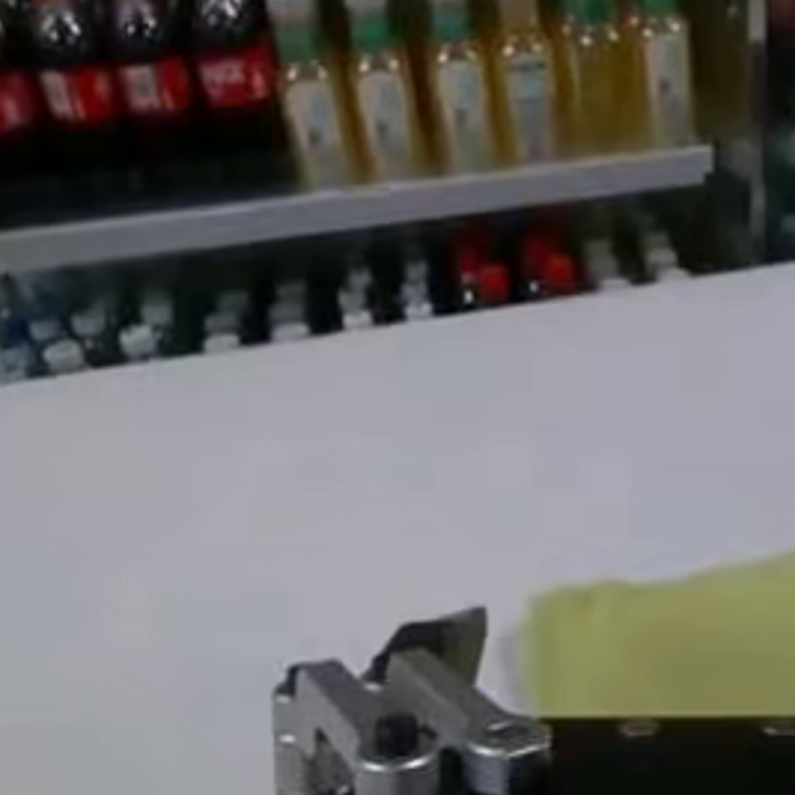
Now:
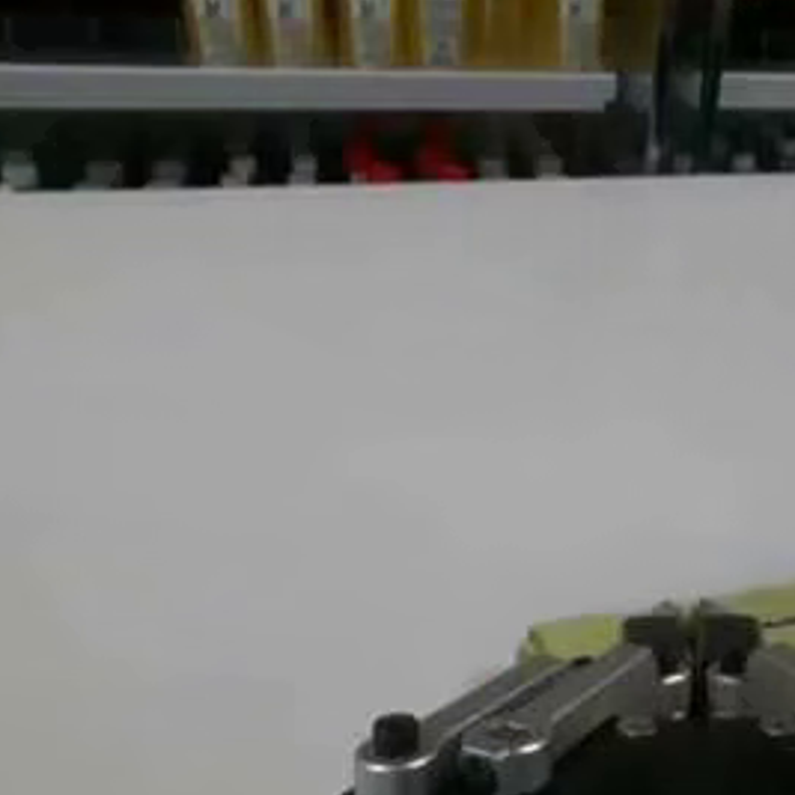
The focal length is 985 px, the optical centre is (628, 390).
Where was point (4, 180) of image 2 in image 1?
[143, 321]
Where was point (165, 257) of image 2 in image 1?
[265, 417]
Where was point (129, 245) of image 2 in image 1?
[231, 407]
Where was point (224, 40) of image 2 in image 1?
[330, 164]
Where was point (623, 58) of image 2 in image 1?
[719, 127]
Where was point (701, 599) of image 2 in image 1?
out of view
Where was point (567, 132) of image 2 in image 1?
[670, 205]
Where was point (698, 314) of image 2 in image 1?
out of view
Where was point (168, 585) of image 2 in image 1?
out of view
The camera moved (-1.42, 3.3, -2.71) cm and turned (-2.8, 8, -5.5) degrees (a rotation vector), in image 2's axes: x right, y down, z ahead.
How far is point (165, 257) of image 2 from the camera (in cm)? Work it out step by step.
Match in image 1: (265, 417)
Lens distortion: small
With the camera's turn undone = (265, 417) rotated by (2.8, -8, 5.5) degrees = (100, 325)
Shift in y = 325 − 257 = 68 px
Pixels from centre = 325 − 390 = -65 px
Depth = (focal length × move down − pixels from centre × move ahead) ÷ shift = (985 × 3.3 − (-65) × (-2.71)) ÷ 68 = (3250.5 − 176.15) ÷ 68 = 3074.35 ÷ 68 = 45.2 cm
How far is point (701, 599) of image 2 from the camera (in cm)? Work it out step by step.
Match in image 1: out of view, so can't triangulate
Depth ≈ 29.1 cm
